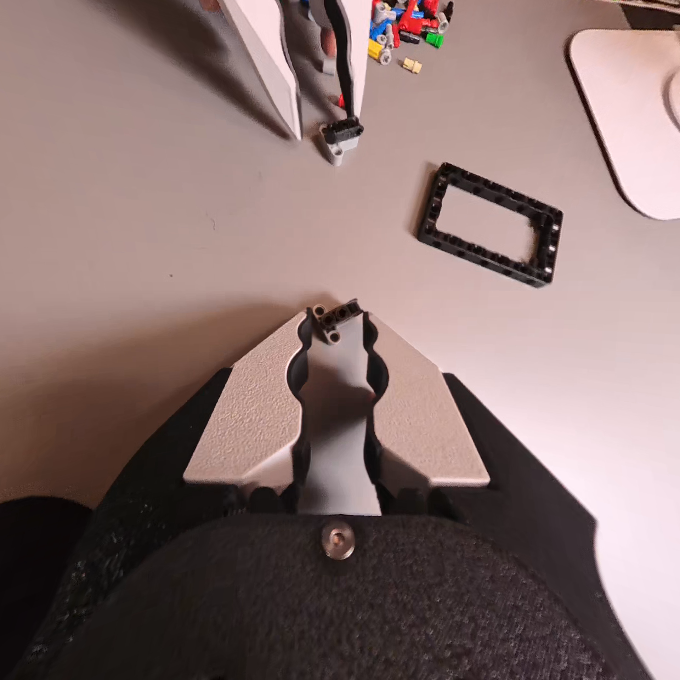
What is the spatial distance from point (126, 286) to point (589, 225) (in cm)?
29.4

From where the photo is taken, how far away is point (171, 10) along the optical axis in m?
0.181

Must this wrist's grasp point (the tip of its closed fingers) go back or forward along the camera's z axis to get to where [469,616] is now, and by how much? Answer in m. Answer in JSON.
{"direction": "back", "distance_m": 0.111}

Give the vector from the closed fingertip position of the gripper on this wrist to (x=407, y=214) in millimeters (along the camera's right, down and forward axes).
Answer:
(43, -65, 27)

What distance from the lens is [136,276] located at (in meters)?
0.149

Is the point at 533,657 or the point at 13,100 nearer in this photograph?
the point at 533,657

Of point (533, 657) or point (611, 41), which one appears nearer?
point (533, 657)

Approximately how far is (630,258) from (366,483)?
0.774 feet

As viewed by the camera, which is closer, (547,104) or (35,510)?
(35,510)

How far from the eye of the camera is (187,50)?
0.178m

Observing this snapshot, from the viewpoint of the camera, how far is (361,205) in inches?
6.94

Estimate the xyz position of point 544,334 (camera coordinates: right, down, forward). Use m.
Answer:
(0.128, -0.003, 0.178)

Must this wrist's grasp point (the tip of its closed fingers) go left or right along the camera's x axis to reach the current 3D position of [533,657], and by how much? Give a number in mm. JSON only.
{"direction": "right", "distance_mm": 26}

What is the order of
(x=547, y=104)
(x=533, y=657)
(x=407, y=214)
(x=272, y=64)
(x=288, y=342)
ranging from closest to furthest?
(x=533, y=657), (x=288, y=342), (x=272, y=64), (x=407, y=214), (x=547, y=104)

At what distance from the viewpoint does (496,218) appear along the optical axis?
0.189m

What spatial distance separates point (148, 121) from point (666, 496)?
376mm

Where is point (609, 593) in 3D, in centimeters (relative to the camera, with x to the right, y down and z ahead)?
(14.6, 13.7, 15.4)

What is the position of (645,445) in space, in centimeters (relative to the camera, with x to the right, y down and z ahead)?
(18.6, 6.4, 17.4)

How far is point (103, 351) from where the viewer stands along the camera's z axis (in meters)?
0.140

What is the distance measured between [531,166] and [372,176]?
0.388 feet

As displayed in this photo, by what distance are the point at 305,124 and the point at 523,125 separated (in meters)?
0.159

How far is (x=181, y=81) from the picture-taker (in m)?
0.173

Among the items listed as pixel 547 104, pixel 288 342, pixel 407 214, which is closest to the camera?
pixel 288 342

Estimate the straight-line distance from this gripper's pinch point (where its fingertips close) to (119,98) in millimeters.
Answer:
180

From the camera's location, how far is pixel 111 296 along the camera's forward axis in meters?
0.145

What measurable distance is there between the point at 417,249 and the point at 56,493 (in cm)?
21.9

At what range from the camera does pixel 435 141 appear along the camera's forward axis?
0.635 ft
